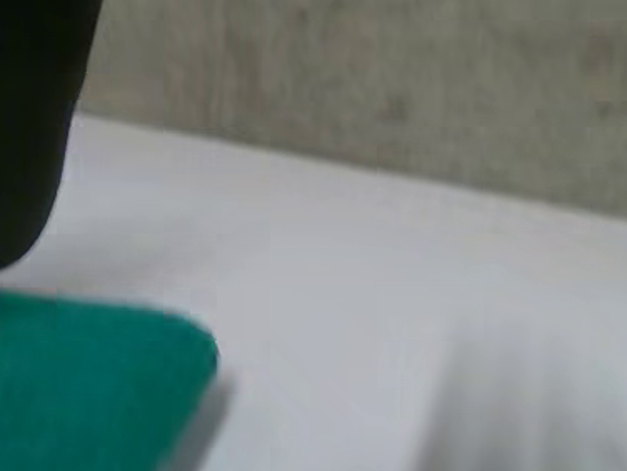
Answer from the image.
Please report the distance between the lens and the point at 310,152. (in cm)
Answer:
72.2 centimeters
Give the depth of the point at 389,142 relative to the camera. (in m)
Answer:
0.686 meters
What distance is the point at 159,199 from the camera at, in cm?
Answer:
54.5 centimeters
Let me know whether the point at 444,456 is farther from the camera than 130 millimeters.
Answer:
yes
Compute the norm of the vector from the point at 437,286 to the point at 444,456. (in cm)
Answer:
16.9 centimeters
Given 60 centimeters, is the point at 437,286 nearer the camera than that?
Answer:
yes
